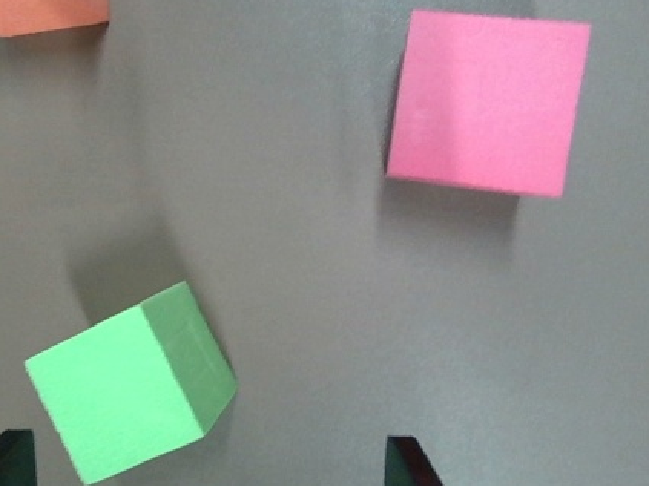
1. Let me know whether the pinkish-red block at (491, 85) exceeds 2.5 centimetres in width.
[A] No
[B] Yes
[B]
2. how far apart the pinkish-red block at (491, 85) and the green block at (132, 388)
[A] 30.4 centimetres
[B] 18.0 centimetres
[B]
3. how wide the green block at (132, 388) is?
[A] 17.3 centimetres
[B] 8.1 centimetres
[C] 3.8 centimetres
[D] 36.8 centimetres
[B]
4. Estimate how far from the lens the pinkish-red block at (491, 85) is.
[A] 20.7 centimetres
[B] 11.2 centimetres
[A]
